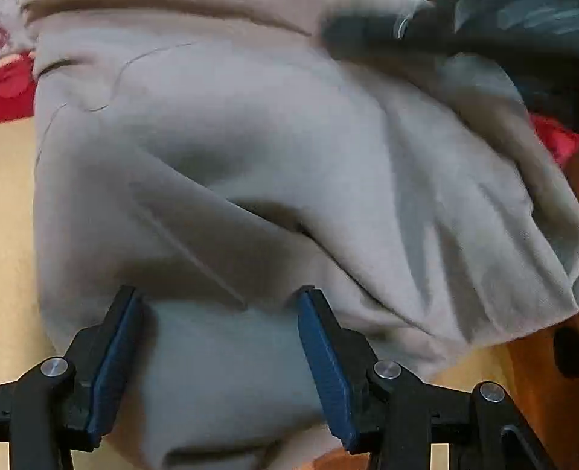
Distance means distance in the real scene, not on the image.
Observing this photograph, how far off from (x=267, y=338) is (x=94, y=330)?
0.05 metres

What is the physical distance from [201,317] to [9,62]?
271 millimetres

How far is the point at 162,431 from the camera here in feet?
0.31

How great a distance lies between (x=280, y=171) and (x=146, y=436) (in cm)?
9.5

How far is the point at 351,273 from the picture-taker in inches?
4.88

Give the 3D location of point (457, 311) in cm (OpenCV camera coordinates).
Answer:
(6.1, 2.8, 12.3)

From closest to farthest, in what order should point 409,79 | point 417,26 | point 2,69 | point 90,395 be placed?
point 90,395 < point 417,26 < point 409,79 < point 2,69

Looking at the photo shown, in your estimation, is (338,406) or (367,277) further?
(367,277)

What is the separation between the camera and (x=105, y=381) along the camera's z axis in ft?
0.23

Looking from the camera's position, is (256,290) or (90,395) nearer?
(90,395)

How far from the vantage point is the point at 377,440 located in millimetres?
68

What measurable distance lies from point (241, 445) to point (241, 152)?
9.4cm

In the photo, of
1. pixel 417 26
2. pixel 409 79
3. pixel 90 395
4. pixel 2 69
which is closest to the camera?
pixel 90 395

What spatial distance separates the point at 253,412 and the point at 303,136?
0.09 metres

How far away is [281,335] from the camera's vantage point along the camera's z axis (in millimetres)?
114

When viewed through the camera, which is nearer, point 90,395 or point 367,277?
point 90,395

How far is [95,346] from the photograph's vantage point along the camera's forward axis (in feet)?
0.26

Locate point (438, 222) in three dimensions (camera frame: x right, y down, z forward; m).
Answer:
(0.054, -0.004, 0.127)

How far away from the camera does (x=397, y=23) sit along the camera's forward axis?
0.12 metres

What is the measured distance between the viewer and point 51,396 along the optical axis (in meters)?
0.06

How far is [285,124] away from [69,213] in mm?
80

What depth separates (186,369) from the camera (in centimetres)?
10.3

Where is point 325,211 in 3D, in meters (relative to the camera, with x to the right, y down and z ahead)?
(0.012, -0.008, 0.123)
